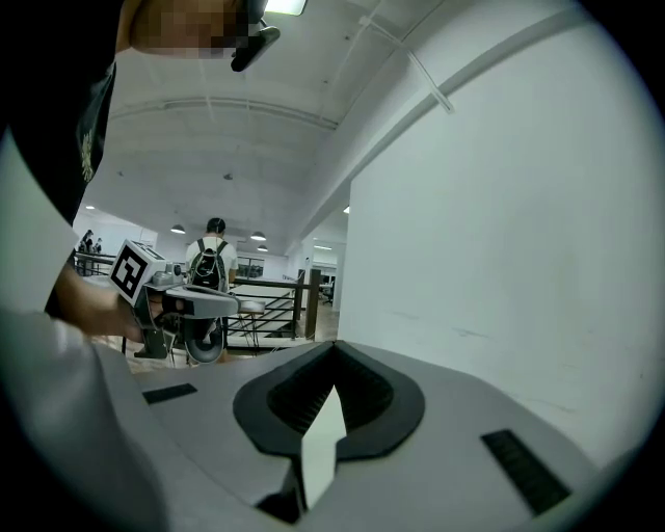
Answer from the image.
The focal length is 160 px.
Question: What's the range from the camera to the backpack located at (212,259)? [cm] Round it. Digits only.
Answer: 111

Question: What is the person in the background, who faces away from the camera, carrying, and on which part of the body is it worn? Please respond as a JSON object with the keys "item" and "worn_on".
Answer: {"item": "backpack", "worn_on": "back"}

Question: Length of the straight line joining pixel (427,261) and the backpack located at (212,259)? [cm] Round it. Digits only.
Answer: 150

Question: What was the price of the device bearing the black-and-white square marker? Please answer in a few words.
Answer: Cannot be determined from the photo.

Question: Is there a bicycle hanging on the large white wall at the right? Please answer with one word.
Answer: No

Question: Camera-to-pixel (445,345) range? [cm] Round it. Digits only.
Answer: 48

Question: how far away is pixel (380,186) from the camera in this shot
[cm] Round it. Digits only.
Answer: 101

